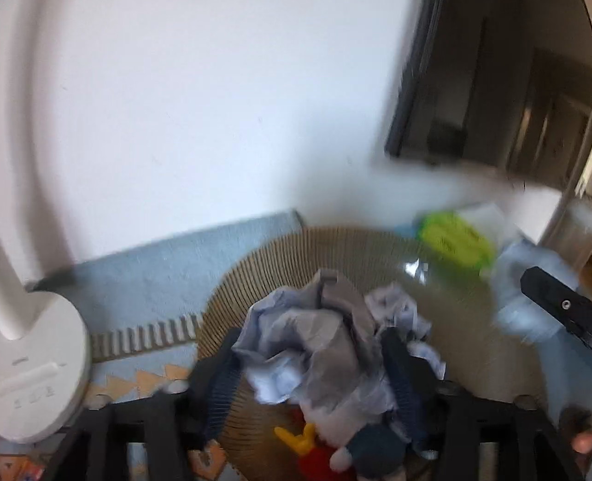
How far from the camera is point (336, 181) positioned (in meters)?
0.342

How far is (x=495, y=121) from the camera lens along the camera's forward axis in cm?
25.5

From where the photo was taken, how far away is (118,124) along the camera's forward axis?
0.192m

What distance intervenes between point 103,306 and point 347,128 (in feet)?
1.046

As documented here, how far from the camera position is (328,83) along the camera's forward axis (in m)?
0.258

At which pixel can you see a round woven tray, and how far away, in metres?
(475,366), 0.193 metres

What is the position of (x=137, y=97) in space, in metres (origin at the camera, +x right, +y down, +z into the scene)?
(-0.133, -0.121, 0.188)

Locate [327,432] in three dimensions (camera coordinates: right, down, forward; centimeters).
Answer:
(1.8, 11.2, 13.8)

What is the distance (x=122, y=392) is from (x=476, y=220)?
0.483 meters

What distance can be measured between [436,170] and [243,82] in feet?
1.084

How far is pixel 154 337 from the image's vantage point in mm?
215

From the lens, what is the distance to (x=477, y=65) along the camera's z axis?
19.4 centimetres

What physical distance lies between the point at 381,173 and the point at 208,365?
0.343 meters

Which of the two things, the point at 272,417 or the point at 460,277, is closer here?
the point at 272,417

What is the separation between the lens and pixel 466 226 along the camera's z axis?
37.9cm

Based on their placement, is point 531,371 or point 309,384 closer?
point 309,384

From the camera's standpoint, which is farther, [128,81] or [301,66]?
[301,66]

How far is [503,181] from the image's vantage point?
1.796 feet
